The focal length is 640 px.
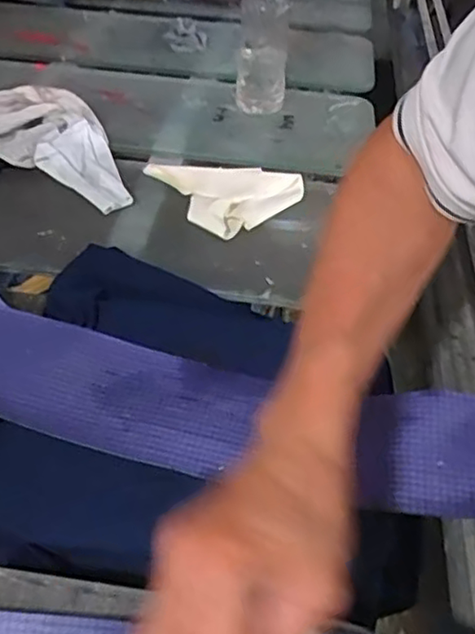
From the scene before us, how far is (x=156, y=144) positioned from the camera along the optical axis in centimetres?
71.7

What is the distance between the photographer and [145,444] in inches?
17.45

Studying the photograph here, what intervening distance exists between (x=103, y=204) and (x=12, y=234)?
0.089m

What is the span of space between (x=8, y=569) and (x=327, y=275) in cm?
24.8

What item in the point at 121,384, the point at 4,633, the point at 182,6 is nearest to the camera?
the point at 4,633

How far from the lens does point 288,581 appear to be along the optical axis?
27.6 cm

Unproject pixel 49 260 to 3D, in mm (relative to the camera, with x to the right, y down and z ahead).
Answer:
(-168, -51, 573)

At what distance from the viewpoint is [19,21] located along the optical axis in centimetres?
95.6

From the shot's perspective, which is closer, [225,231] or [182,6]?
[225,231]

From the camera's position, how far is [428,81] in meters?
0.354

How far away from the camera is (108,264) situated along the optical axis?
558 mm

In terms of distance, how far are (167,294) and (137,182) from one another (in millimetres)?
170

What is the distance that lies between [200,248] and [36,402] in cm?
20.9

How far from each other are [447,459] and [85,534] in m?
0.233

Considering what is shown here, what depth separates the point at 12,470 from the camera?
0.426 metres

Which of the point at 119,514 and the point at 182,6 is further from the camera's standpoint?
the point at 182,6

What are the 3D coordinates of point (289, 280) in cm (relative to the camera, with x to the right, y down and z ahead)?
(4.6, -3.3, 56.2)

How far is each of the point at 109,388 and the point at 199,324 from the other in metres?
0.089

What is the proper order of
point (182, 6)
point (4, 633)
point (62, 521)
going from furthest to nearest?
point (182, 6)
point (62, 521)
point (4, 633)

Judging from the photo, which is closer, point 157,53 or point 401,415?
point 401,415

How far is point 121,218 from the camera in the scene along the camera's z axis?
2.019ft

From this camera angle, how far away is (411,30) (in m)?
0.985

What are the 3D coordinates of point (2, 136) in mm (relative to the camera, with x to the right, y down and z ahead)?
(-258, -198, 690)
